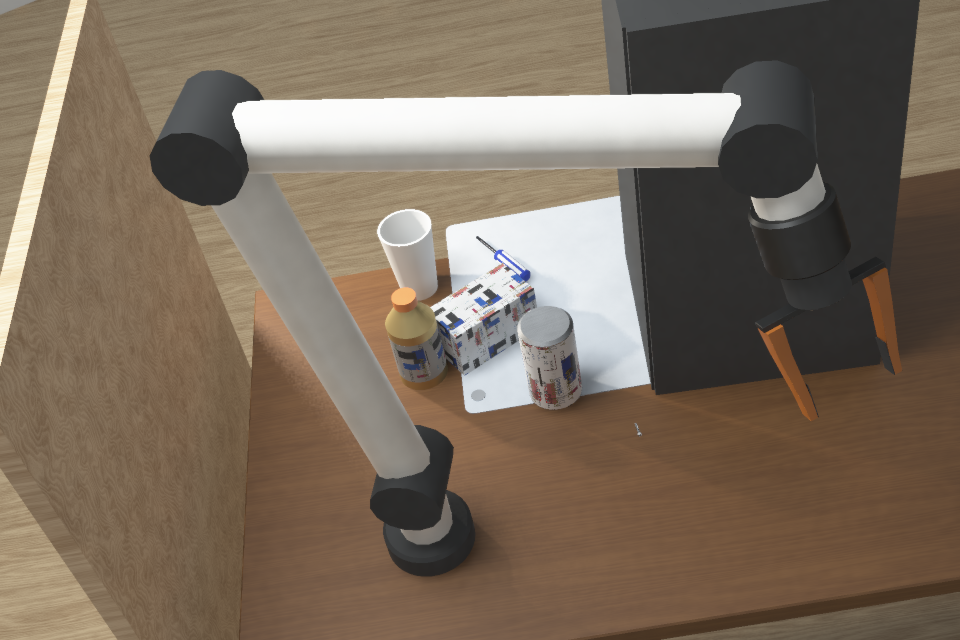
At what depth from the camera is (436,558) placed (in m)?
1.398

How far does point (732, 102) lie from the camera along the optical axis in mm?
1023

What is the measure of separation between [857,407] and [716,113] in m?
0.603

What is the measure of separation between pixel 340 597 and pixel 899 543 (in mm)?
610

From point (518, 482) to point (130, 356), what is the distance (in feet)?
1.520

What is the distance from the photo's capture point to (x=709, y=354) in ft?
4.939

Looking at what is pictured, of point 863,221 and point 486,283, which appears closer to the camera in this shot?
point 863,221

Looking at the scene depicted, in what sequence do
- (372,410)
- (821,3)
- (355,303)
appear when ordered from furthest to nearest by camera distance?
(355,303), (372,410), (821,3)

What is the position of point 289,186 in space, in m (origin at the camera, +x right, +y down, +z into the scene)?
(-0.488, -0.342, 3.274)

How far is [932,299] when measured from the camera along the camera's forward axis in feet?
5.232

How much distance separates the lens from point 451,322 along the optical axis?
1589mm

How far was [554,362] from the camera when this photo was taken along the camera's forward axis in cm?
149.4

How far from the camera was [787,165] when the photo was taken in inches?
39.98

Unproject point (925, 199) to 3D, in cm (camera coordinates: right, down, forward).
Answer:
(60.0, -16.2, 172.1)

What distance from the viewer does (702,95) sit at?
1.034 metres

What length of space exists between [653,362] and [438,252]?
1.547 metres

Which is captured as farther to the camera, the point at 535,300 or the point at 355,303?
the point at 355,303
